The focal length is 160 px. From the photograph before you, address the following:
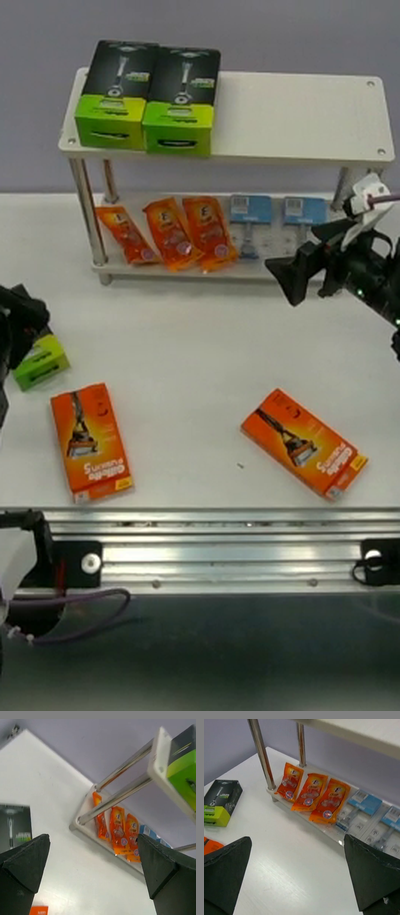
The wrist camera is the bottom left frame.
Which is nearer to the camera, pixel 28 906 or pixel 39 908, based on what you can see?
pixel 28 906

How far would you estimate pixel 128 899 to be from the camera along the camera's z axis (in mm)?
565

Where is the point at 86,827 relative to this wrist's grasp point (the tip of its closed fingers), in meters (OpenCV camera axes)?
(-0.031, 0.014, 0.336)

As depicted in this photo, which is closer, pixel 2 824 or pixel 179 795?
pixel 179 795

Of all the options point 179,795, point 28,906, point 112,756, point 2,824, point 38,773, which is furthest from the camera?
point 112,756

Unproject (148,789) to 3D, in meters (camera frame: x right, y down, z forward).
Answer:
(0.200, -0.108, 0.633)

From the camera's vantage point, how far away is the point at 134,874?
2.060 feet

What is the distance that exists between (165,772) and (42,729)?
0.474 m

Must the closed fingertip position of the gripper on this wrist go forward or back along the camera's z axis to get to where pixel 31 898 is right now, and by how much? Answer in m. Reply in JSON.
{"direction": "back", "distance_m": 0.040}

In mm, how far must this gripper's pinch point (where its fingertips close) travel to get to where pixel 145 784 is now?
206

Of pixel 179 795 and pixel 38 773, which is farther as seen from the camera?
pixel 38 773

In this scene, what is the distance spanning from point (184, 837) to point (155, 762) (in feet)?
2.095

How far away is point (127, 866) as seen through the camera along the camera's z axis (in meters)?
0.620

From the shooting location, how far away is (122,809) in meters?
0.592

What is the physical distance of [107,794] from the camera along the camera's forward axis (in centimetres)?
60.0

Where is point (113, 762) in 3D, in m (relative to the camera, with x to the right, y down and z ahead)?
(0.057, -0.199, 0.588)

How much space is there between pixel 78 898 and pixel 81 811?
257mm

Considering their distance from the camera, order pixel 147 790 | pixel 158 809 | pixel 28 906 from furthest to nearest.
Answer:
pixel 158 809 > pixel 147 790 > pixel 28 906

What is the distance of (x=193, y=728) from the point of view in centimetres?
34.2

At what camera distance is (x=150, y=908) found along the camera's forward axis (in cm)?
61.5

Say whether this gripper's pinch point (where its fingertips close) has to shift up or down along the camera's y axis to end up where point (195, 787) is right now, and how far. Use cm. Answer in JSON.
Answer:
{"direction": "up", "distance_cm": 7.0}

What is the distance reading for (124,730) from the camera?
489 millimetres

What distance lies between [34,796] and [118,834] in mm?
294

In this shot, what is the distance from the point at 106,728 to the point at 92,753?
107 millimetres

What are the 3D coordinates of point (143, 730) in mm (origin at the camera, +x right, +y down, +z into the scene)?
(136, -257, 476)

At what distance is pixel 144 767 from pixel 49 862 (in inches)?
17.47

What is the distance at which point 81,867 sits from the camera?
19.68 inches
